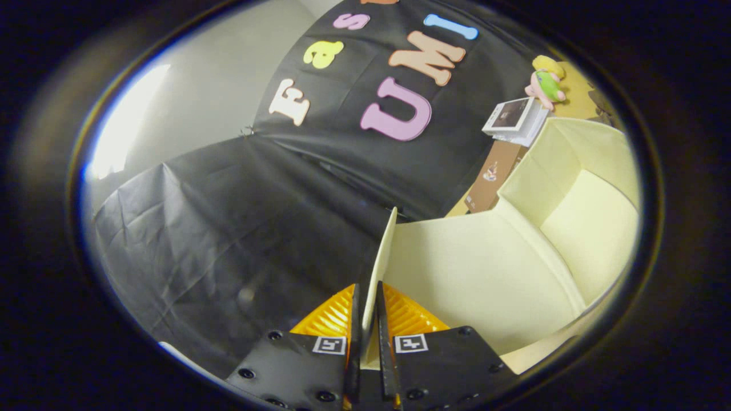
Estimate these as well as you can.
- How far apart are point (395, 162) and point (316, 343) in real space, point to point, in cm? Roughly is fine.
= 89
- Farther one, point (305, 282) or point (300, 132)?
= point (300, 132)
- Roughly how far is point (253, 334) from point (305, 282) in the actual scene, in cm? Roughly is fine.
= 26
- If you measured straight from point (256, 101) to point (300, 132) with a ruler, what would you get, in cm? Roughly is fine.
= 49
- Taking point (316, 343) as the closer one, how much farther is point (256, 101), in cm? Roughly is fine.
= 77
- From the camera, how far is point (306, 78), in cm? Roughly is fine.
= 71
